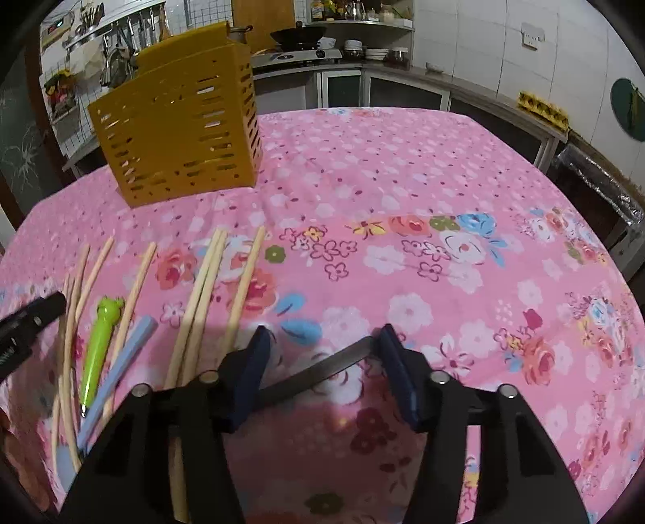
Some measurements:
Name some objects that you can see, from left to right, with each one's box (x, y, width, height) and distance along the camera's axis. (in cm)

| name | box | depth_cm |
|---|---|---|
| blue-gray stick | [77, 316, 81, 134] | 12.0 |
| yellow plastic basket | [88, 23, 174, 184] | 15.6 |
| wooden chopstick | [102, 242, 54, 184] | 12.4 |
| gas stove | [251, 49, 91, 20] | 82.9 |
| dark gray strip | [253, 336, 121, 75] | 10.5 |

